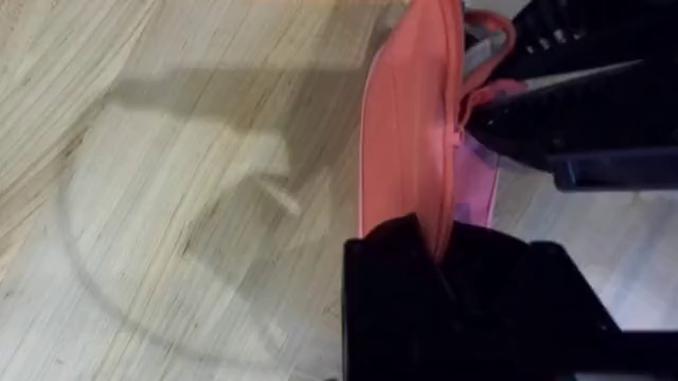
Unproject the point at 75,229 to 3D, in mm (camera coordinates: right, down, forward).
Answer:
(-156, 21, 231)

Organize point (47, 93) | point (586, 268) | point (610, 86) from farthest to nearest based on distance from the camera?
point (586, 268), point (47, 93), point (610, 86)

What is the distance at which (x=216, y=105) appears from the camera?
0.775 feet

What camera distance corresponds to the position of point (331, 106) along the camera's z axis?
0.811ft

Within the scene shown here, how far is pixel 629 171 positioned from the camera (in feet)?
0.469

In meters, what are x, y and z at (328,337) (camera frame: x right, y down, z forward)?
(-0.005, 0.097, 0.263)

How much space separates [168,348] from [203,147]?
130 mm

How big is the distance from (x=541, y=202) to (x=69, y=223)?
31.1cm

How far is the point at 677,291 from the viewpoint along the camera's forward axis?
30.5 centimetres

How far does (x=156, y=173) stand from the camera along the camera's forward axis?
0.235 meters

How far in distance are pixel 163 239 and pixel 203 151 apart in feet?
0.197

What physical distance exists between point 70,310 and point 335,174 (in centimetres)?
18.3

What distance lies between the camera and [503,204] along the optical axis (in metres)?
0.273

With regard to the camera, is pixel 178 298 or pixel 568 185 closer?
pixel 568 185

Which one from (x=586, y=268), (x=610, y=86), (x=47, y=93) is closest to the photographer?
(x=610, y=86)

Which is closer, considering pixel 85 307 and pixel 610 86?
pixel 610 86

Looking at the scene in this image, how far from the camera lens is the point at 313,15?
24.0 centimetres

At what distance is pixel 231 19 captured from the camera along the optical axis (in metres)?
0.233

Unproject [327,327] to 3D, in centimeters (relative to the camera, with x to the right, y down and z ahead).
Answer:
(-0.6, 9.0, 26.2)

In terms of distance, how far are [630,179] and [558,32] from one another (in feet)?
0.252

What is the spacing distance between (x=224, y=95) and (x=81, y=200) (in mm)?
105

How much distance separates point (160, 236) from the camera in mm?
239

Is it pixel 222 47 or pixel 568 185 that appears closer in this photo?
pixel 568 185
